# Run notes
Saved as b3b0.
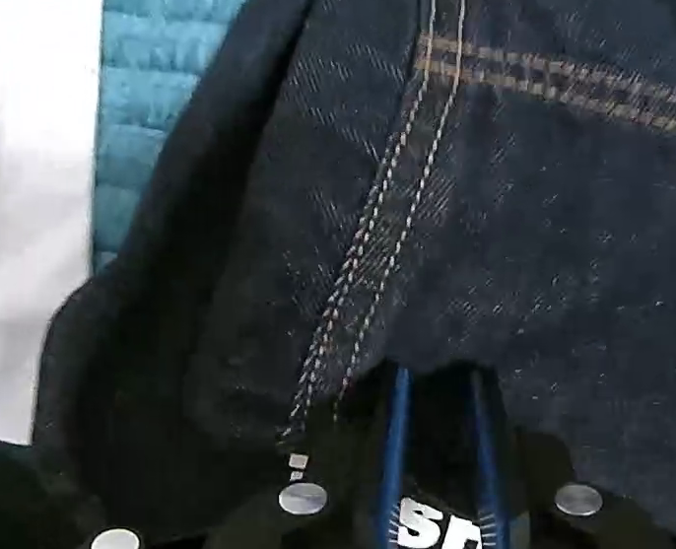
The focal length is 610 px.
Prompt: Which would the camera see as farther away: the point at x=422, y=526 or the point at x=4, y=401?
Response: The point at x=4, y=401

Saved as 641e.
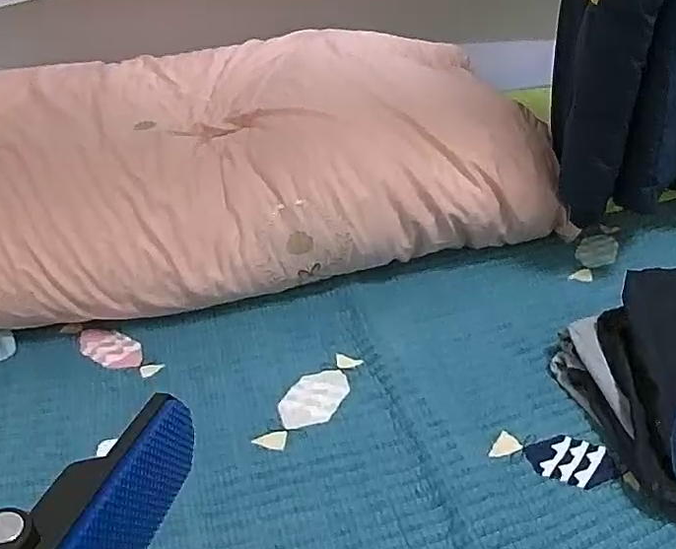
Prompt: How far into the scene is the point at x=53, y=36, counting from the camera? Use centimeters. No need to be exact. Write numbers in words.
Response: One hundred sixteen centimetres

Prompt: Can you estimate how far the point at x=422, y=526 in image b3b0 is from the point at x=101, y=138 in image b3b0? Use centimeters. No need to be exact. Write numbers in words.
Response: Thirteen centimetres

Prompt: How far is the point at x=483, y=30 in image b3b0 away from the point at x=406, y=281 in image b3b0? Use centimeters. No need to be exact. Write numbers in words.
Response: Six centimetres

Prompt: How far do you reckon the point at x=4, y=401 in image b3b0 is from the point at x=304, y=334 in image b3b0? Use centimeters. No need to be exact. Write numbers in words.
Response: Ten centimetres

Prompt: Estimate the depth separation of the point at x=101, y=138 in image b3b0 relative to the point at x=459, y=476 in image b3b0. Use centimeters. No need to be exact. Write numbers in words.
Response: Three centimetres

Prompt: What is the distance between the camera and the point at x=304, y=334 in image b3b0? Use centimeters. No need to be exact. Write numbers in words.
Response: Thirteen centimetres

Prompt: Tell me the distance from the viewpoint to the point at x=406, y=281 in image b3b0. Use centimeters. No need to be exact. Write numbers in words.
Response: Thirteen centimetres

